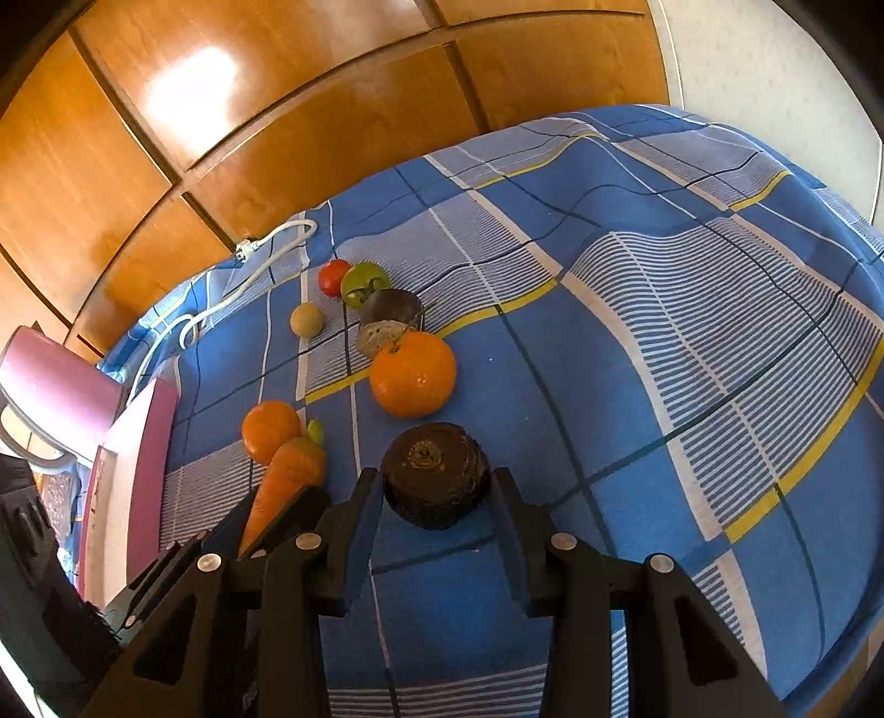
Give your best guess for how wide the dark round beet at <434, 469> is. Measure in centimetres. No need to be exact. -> About 4 centimetres across.
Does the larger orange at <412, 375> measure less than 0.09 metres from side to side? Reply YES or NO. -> YES
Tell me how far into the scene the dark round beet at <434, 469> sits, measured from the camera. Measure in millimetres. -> Roughly 116 millimetres from the viewpoint.
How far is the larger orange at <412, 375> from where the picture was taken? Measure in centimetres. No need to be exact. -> The camera is 14 centimetres from the larger orange at <412, 375>.
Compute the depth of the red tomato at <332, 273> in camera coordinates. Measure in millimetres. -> It's roughly 237 millimetres from the lens.
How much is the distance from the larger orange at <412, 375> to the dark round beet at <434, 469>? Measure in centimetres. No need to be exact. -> approx 4 centimetres
